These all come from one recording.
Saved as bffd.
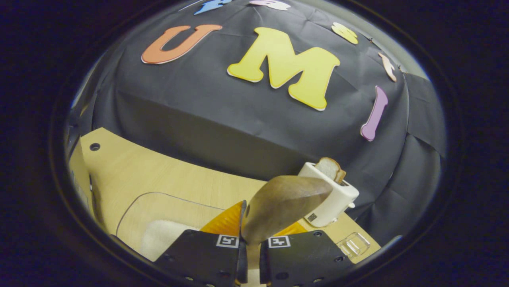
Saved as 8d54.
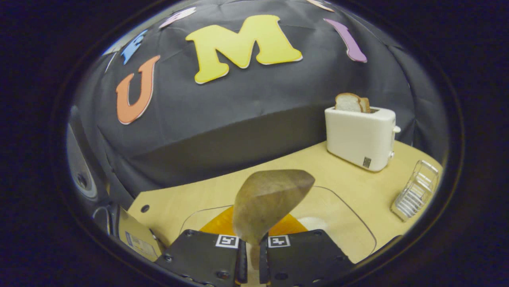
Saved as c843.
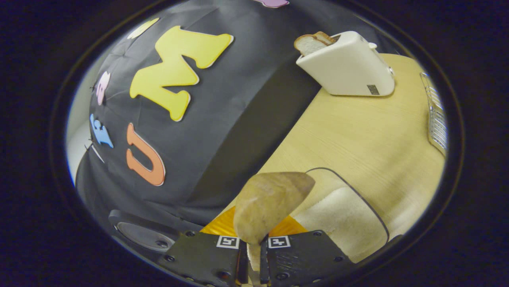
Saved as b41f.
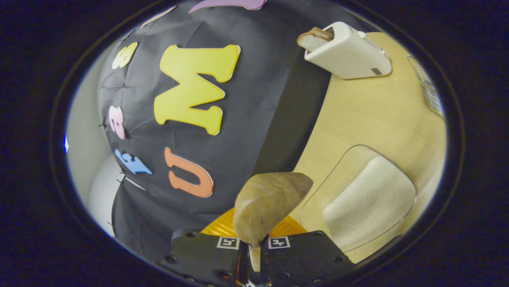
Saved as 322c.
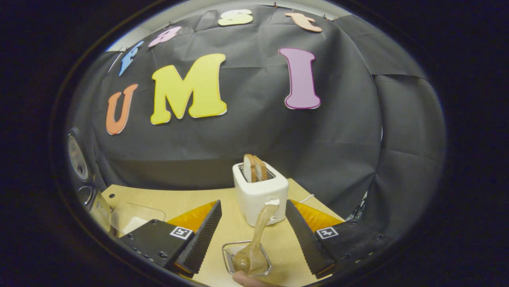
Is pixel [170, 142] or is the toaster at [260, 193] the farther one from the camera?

Pixel [170, 142] is farther.

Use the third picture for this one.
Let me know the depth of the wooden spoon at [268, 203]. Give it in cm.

Depth: 5.7 cm.

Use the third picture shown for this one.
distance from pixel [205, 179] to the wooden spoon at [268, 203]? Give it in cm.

I'd say 52.6 cm.

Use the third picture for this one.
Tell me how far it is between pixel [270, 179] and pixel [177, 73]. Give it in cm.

Best guess: 43.8 cm.

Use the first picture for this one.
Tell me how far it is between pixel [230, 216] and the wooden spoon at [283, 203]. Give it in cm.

Somewhere around 6.8 cm.

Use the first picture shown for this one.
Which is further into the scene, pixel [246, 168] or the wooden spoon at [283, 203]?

Pixel [246, 168], by depth.

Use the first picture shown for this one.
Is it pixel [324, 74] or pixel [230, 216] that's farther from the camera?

Pixel [324, 74] is more distant.

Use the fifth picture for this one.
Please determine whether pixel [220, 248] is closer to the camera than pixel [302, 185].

Yes

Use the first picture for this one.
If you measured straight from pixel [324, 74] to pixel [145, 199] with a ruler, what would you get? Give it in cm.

About 67.2 cm.

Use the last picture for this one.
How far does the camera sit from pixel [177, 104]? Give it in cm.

43.1 cm, roughly.

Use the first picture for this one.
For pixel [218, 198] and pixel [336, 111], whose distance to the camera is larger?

Pixel [336, 111] lies farther out.

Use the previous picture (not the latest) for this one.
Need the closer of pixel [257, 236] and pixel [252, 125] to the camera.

That's pixel [257, 236].

